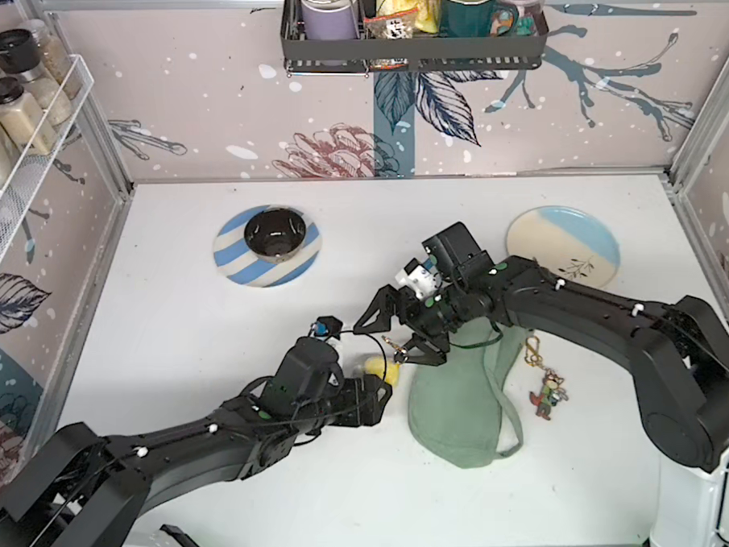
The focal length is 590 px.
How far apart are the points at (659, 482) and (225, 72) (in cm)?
93.3
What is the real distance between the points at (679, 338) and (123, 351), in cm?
83.1
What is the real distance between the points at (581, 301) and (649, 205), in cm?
69.5
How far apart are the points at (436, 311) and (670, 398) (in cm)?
33.9
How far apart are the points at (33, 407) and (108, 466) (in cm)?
59.9
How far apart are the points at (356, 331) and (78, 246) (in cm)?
63.6
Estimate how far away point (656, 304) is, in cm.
55.9
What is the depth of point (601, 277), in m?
1.064
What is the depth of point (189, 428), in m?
0.571
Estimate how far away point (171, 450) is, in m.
0.522
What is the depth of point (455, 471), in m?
0.843
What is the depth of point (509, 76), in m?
1.139
